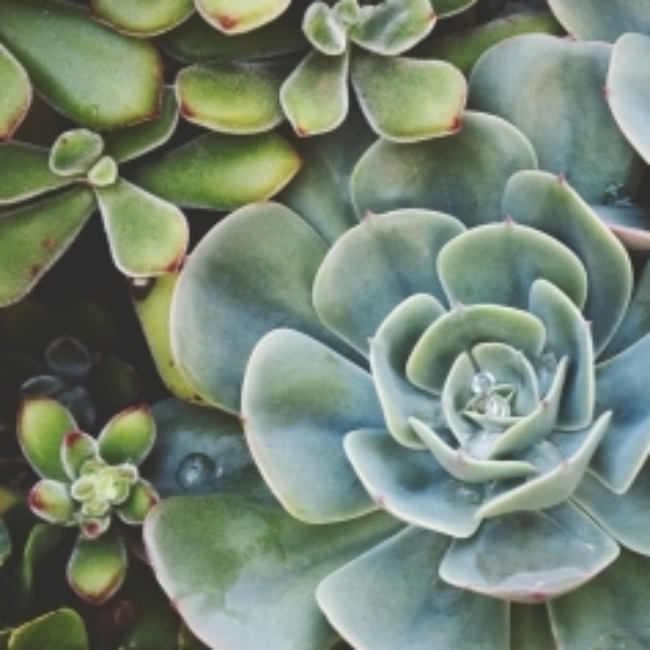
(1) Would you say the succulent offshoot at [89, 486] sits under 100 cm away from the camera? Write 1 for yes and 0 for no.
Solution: 1
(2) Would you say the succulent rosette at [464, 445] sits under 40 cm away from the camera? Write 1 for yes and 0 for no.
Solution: 0
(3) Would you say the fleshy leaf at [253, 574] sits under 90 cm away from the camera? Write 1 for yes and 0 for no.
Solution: 1
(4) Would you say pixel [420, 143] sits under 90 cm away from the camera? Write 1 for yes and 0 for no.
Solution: 1
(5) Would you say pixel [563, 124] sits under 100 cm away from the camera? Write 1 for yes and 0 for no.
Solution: 1
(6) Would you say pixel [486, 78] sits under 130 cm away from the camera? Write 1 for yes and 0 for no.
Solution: 1
